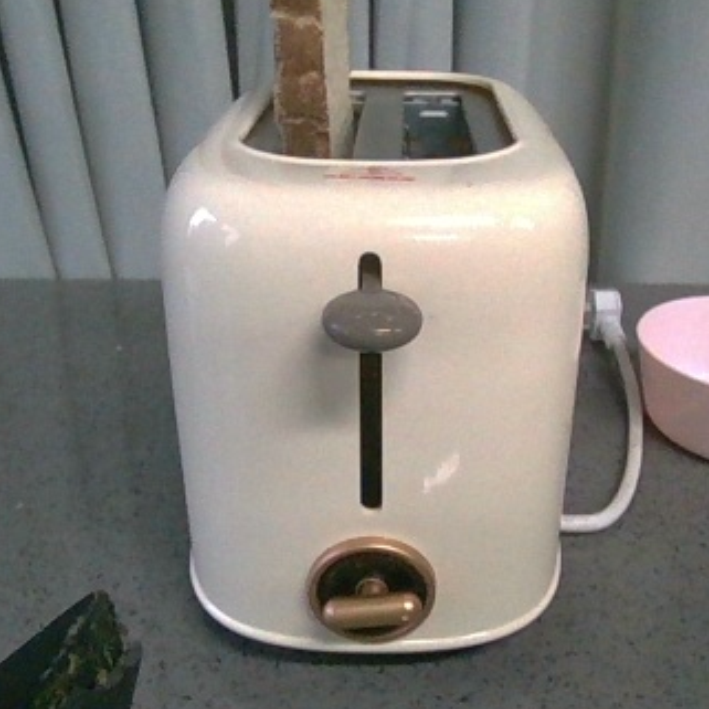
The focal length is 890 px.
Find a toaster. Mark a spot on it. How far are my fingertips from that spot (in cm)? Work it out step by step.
Where the fingertips would meet: pixel (486, 579), depth ≈ 10.2 cm
Toaster: pixel (376, 308), depth ≈ 21.1 cm
Ahead = object depth - fingertip depth = 21.1 - 10.2 = 10.9 cm
Right of the fingertips ≈ -1.5 cm
Down from the fingertips ≈ -4.5 cm
Total distance = sqrt(ahead^2 + right^2 + down^2) = sqrt(10.9^2 + (-1.5)^2 + (-4.5)^2) = 11.9 cm
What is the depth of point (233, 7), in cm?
52.9
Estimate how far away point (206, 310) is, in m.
0.237
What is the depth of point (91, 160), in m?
0.577
